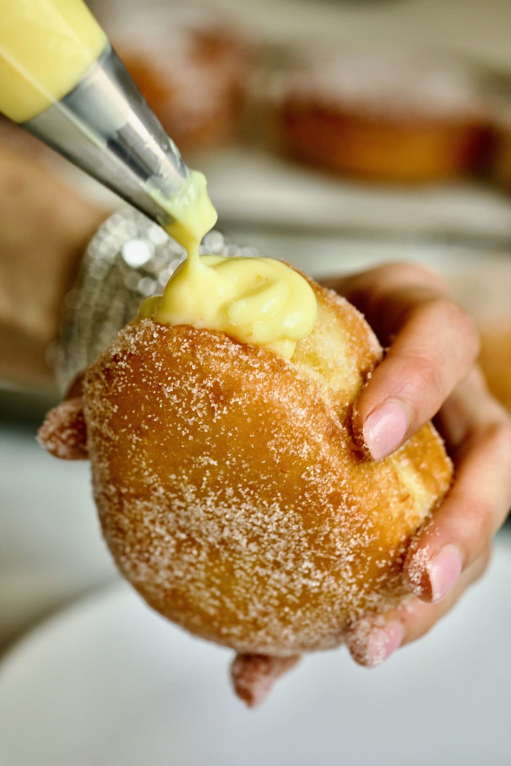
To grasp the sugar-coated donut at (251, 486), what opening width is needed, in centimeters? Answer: 8.2 centimeters
